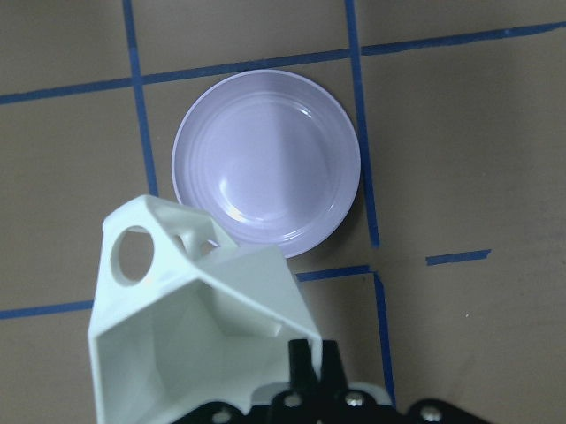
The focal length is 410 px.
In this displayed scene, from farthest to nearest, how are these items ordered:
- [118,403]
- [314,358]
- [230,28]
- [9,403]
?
1. [9,403]
2. [230,28]
3. [118,403]
4. [314,358]

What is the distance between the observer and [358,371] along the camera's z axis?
477mm

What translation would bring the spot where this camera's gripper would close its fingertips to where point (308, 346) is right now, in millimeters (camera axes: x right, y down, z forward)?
(-4, -9, -10)

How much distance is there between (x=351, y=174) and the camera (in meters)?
0.442

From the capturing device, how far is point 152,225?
0.169 m

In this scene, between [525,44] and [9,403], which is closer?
[525,44]

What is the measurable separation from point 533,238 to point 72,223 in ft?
1.714

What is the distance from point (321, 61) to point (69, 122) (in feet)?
0.939

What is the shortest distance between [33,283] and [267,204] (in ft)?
0.937

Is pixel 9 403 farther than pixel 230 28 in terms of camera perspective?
Yes

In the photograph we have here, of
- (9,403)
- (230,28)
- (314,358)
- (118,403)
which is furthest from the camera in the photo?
(9,403)

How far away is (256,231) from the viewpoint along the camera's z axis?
1.498 ft

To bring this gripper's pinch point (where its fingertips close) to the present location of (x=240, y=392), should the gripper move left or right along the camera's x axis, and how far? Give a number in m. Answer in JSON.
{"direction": "left", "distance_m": 0.033}

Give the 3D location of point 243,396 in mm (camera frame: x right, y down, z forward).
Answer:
(-19, 83, 184)

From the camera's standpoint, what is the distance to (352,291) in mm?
469

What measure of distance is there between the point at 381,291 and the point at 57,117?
1.357 ft

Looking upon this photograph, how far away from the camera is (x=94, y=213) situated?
18.19 inches

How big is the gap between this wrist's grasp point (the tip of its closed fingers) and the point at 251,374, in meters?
0.048

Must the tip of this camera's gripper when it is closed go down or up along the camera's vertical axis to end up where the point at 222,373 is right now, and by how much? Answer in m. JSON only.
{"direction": "down", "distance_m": 0.021}

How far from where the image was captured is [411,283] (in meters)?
0.468

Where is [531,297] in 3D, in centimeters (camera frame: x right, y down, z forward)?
(28.0, 9.9, 46.9)

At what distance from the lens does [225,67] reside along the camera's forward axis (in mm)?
446

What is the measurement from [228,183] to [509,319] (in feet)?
1.175

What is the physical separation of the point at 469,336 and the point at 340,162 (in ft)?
0.827

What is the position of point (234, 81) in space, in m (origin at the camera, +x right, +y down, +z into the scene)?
(-0.055, -0.137, 0.432)

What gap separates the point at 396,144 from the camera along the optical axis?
45.4 cm

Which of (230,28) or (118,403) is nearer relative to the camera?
(118,403)
